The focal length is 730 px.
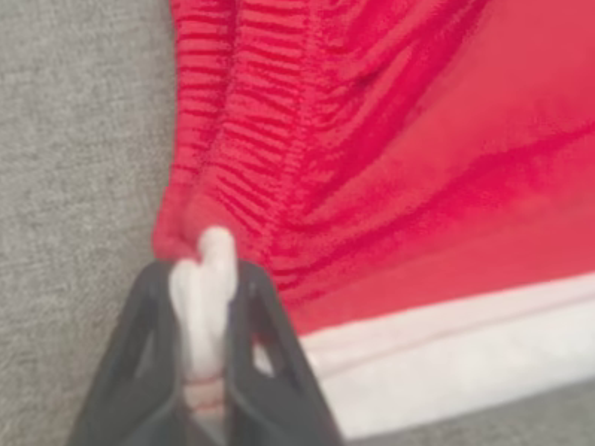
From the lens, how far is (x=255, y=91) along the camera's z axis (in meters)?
0.127

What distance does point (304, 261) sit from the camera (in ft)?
0.392

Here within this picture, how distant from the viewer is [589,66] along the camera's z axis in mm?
146

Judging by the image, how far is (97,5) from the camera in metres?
0.160

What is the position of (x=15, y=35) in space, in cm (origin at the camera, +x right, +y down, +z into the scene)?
(-6.1, -4.1, 15.2)

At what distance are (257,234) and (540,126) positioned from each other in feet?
0.191

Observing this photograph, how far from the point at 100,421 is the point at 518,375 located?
0.073 metres

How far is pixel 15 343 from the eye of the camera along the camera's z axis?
121mm

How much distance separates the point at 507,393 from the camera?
12.5 centimetres

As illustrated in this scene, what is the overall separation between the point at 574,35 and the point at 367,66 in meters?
0.043

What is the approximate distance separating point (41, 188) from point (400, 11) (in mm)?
77

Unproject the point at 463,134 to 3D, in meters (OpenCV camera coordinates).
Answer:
(0.029, -0.016, 0.133)

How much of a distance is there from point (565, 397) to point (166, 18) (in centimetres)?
10.9

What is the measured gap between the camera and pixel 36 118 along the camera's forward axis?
0.143 meters

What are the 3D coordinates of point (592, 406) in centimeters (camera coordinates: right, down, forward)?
(4.9, 3.1, 13.1)

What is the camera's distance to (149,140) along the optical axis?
14.4 cm

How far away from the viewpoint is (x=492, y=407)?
0.126 meters
